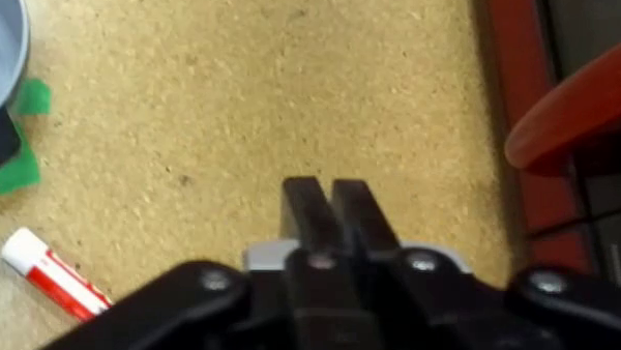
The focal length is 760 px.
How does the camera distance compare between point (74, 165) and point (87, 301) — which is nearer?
point (87, 301)

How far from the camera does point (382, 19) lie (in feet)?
1.53

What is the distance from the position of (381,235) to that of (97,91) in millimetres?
289

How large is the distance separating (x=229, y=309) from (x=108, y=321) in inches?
0.73

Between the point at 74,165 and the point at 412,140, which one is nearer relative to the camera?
the point at 74,165

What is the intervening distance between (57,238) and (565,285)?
0.29m

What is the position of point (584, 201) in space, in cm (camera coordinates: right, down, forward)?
(12.6, 1.2, 38.2)

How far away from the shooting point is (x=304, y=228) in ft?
0.48

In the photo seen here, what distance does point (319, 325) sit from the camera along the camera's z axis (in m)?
0.10

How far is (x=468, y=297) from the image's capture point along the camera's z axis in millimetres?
121

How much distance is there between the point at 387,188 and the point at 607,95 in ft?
0.49

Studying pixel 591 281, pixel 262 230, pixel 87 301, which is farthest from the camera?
pixel 262 230

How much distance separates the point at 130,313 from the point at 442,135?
0.36 m

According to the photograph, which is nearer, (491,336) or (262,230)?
(491,336)

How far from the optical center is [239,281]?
0.397 ft

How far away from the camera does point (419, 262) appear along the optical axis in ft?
0.43

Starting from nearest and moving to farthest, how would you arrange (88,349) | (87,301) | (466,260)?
(88,349)
(87,301)
(466,260)

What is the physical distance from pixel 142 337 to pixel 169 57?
33.0cm

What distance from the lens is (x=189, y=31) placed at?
42.5cm

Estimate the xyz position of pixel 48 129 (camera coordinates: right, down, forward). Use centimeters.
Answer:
(-13.7, -2.3, 38.3)

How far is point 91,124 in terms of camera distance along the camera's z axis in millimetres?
392

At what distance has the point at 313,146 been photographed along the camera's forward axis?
0.43 meters

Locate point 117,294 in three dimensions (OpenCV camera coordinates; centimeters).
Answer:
(-9.6, 6.0, 37.3)
